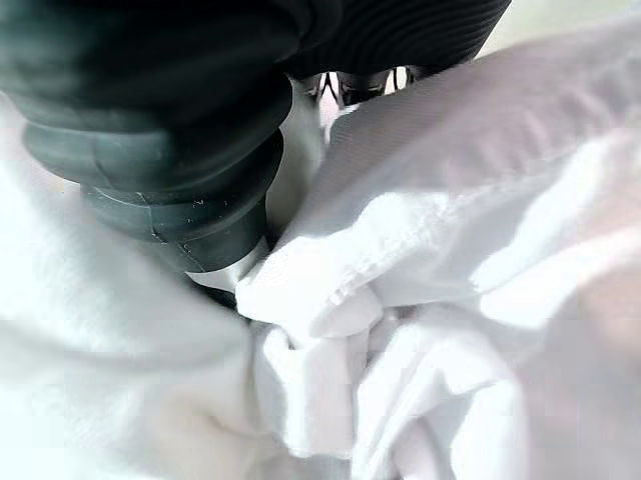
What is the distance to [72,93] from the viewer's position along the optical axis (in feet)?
0.136

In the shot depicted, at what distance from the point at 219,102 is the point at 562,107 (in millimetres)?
73

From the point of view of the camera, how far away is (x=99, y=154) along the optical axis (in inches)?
2.02

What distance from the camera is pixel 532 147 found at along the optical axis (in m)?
0.071

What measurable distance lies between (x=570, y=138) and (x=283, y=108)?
0.211 ft

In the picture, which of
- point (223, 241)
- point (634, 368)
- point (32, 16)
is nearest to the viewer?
point (32, 16)

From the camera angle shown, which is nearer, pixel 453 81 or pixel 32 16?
pixel 32 16

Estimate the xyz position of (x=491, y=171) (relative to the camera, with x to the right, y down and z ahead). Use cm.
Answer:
(4.0, -1.8, 6.9)

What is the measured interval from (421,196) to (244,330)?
5.2 cm

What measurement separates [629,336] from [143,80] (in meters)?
0.189

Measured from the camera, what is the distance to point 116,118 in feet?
0.152

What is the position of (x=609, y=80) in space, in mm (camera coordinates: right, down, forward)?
(64, -37, 65)

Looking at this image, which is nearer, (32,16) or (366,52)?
(32,16)

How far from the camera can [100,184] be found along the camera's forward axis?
0.185 ft

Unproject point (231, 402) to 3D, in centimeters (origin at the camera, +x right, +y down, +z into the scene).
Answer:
(-1.8, 3.6, 7.7)

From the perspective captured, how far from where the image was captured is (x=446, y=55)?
2.80 inches

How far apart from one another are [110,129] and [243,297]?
0.129 feet

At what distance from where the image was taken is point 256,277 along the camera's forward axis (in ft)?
0.226

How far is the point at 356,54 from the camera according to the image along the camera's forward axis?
70 mm

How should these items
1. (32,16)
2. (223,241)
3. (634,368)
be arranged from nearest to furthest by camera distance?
(32,16), (223,241), (634,368)

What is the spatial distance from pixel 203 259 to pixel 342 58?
0.054 metres

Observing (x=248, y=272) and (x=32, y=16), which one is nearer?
(x=32, y=16)

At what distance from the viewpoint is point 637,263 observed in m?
0.105
